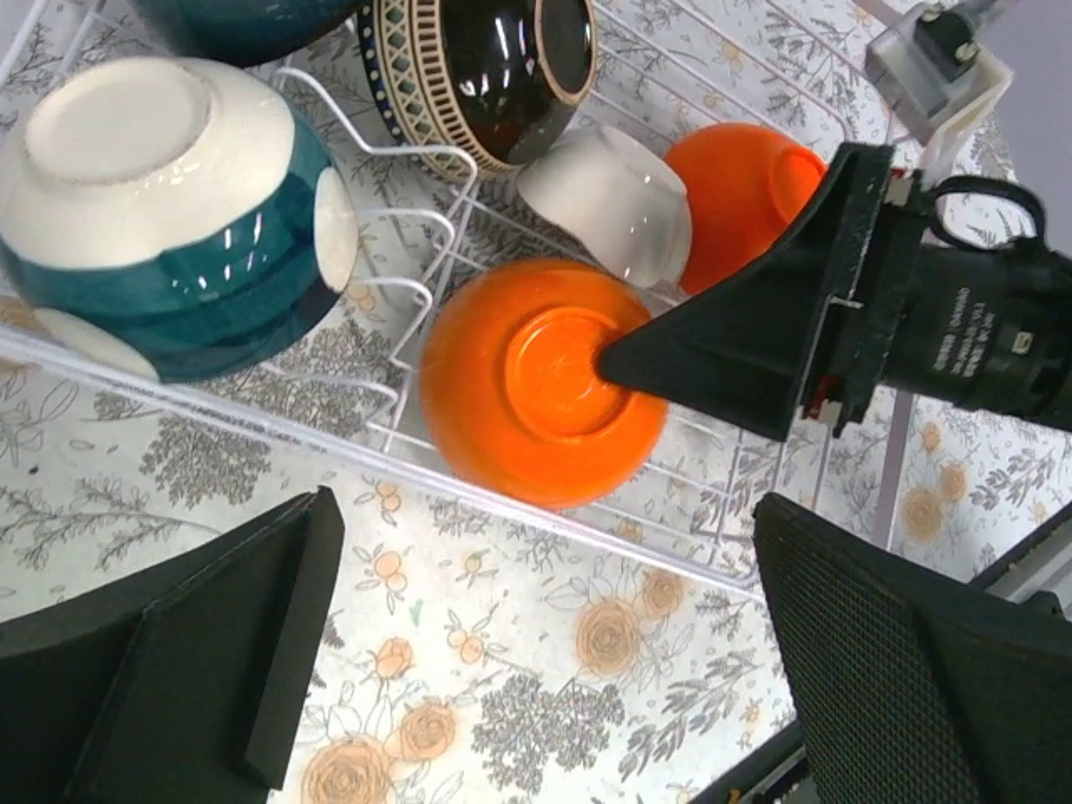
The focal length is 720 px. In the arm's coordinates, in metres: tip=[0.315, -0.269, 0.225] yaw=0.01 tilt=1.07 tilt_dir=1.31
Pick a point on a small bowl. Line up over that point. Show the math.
Small bowl: pixel (612, 201)
Spot straight below the gripper: (349, 502)
Offset right in the image ≈ 0.095 m
Offset up in the image ≈ 0.135 m
Image right, in the arm's axes = (cos(yaw), sin(yaw)) = (cos(0.01), sin(0.01)) = (1.000, 0.010)
Image up, in the arm's axes = (-sin(yaw), cos(yaw)) = (-0.010, 1.000)
Move = offset right * image right + offset up * image up = 0.095 * (1.000, 0.010) + 0.135 * (-0.010, 1.000) = (0.094, 0.136) m
Target = tip + move = (0.315, -0.269) + (0.094, 0.136) = (0.409, -0.133) m
Distance to move = sqrt(0.094^2 + 0.136^2) = 0.165 m
Lined up before the move (within 0.02 m)? 0.165 >= 0.02, so no
